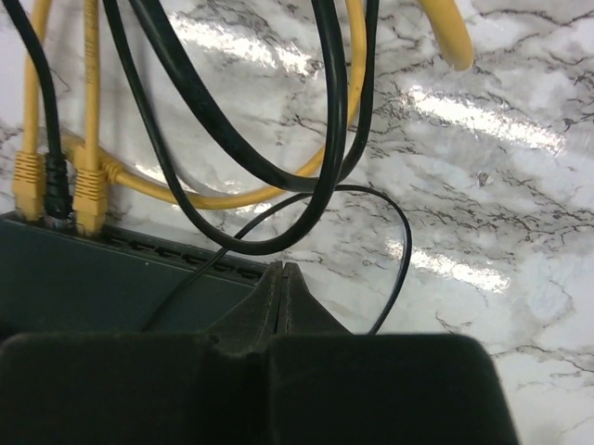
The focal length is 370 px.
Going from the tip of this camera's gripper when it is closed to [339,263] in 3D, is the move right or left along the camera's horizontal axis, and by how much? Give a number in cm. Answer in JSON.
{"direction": "right", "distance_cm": 2.7}

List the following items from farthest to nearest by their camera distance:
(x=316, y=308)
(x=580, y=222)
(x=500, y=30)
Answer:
(x=580, y=222), (x=500, y=30), (x=316, y=308)

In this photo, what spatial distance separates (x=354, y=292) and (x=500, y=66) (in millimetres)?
128

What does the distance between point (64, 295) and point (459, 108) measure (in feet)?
0.710

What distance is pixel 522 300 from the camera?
19.1 cm

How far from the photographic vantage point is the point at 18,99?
183 mm

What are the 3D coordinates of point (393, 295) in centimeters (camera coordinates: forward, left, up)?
(19.6, -5.1, -3.8)

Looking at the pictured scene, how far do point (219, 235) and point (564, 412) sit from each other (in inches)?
8.77

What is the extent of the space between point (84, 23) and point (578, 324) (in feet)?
0.924

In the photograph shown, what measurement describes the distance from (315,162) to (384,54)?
5.7 centimetres

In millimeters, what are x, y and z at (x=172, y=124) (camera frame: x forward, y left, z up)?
(180, 63, 49)

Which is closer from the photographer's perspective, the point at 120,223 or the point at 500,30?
the point at 500,30

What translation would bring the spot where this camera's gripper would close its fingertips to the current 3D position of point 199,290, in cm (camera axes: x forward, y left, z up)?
(3.0, 4.3, -1.3)

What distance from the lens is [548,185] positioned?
0.172 m

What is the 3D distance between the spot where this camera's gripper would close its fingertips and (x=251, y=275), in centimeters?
3.9

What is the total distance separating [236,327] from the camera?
0.083 meters

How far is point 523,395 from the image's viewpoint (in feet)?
0.687

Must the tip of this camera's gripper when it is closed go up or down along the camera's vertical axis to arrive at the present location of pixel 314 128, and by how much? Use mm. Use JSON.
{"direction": "up", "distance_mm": 65}

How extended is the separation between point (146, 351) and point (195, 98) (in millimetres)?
59

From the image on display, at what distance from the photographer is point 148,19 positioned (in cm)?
7.0

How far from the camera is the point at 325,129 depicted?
0.174m

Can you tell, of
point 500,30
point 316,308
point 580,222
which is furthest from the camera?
point 580,222

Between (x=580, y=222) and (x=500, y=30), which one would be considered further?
(x=580, y=222)

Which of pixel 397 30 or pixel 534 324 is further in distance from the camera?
pixel 534 324

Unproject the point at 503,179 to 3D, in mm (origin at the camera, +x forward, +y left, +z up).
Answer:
(173, -98, 22)

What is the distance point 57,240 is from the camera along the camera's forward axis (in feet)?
0.584

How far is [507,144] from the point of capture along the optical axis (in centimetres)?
16.8
